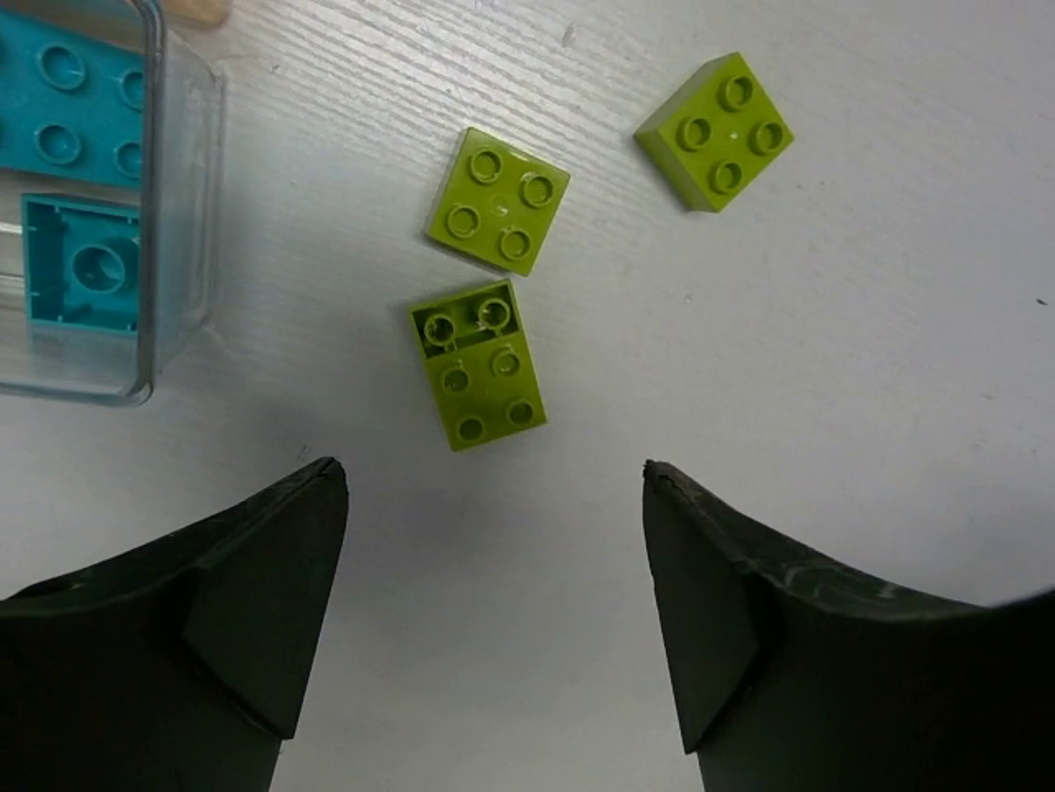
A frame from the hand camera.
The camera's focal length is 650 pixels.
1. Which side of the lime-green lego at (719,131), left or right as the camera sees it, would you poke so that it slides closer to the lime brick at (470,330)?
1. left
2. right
2. right
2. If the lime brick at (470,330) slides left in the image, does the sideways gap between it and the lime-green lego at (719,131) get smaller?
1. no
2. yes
1. no
